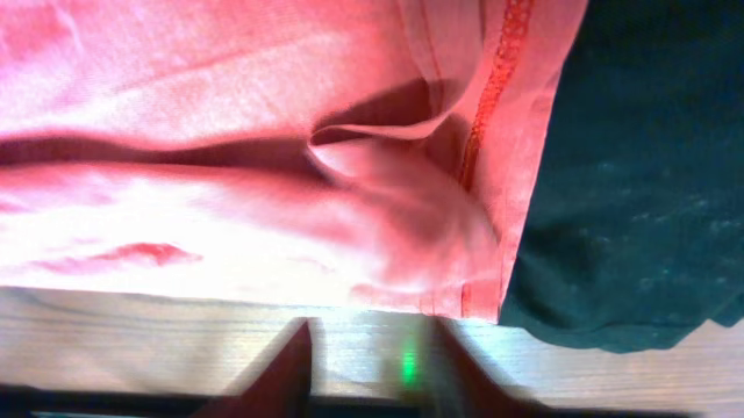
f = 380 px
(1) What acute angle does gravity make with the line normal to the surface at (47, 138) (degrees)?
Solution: 6
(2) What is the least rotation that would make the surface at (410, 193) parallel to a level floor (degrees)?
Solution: 28
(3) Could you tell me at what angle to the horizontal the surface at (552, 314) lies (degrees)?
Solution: 12
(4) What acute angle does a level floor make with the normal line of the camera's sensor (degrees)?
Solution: 49
